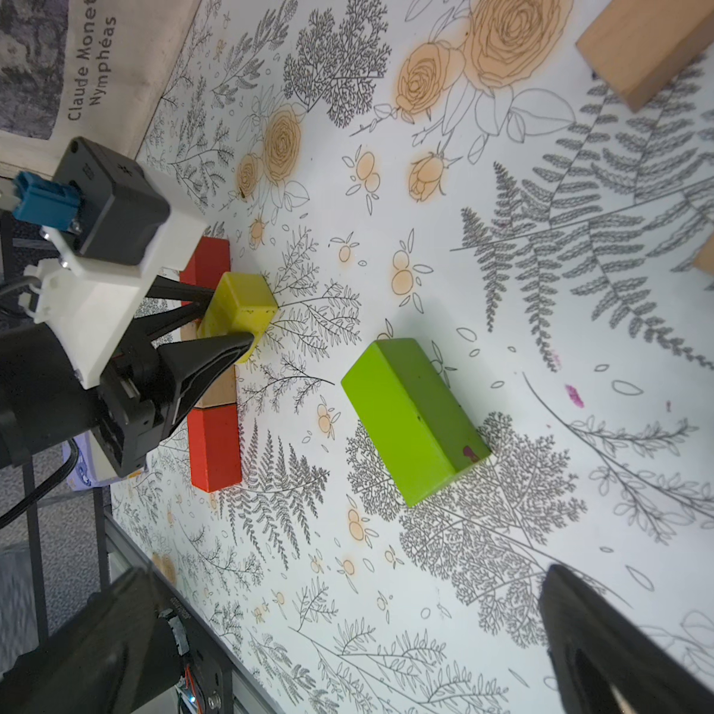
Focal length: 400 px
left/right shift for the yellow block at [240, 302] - Left: 2.6 inches.
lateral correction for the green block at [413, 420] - Right.
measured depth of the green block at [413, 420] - 6.3 inches.
